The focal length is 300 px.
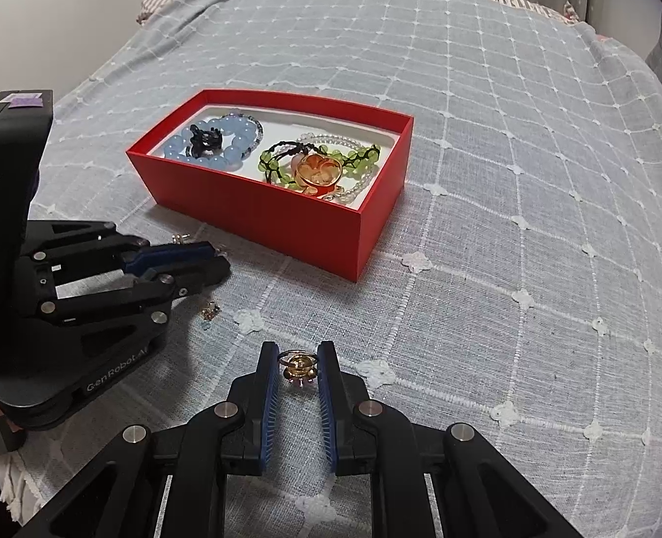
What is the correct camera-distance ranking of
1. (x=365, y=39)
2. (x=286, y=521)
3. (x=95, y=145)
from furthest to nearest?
(x=365, y=39) > (x=95, y=145) > (x=286, y=521)

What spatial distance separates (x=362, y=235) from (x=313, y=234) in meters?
0.027

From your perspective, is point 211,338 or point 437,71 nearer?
point 211,338

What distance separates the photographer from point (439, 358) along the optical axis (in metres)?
0.140

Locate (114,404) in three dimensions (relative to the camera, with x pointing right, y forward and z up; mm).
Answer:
(-118, 123, -76)

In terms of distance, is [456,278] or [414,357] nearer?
[414,357]

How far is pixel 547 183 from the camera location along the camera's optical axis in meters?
0.219

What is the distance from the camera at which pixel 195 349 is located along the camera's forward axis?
146 millimetres

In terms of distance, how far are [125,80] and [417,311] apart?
2.413 ft

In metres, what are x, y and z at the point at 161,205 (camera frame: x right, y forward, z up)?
(-0.135, 0.212, 0.053)

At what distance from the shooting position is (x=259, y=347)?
0.149 meters

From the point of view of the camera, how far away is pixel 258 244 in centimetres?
18.7

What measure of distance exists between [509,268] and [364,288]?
9.7 cm

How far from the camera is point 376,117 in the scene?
6.91 inches

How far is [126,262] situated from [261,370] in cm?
9.8

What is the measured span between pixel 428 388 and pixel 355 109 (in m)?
0.171

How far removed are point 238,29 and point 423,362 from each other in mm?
858

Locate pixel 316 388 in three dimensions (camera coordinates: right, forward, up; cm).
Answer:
(-0.6, 13.4, -5.6)

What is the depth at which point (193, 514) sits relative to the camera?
3.9 cm

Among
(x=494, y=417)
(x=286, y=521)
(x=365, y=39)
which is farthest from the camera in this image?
(x=365, y=39)

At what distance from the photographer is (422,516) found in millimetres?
42

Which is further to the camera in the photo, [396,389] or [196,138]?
[196,138]

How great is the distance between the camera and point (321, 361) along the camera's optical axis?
107 mm
